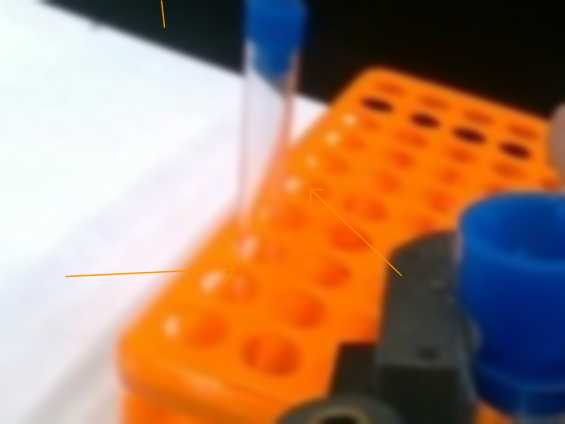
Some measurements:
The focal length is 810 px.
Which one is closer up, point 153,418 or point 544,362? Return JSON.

{"value": "point 544,362"}

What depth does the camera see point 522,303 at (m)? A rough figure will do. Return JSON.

{"value_m": 0.09}

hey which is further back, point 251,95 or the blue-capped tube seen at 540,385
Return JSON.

{"value": "point 251,95"}

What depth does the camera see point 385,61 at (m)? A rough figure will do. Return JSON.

{"value_m": 1.12}

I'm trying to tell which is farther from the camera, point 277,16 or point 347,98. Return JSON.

{"value": "point 347,98"}

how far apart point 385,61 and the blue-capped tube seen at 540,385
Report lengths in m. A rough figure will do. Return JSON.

{"value_m": 1.06}

